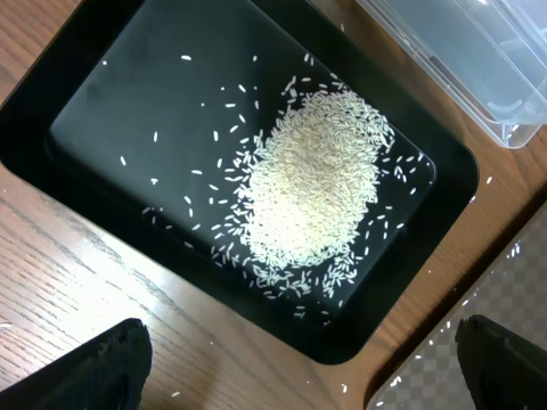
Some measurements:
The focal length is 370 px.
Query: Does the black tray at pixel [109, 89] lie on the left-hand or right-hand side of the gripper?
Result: left
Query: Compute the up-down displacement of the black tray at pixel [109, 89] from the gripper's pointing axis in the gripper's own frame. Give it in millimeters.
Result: up: 34 millimeters
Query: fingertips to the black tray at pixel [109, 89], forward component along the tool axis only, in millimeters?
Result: 185 millimeters
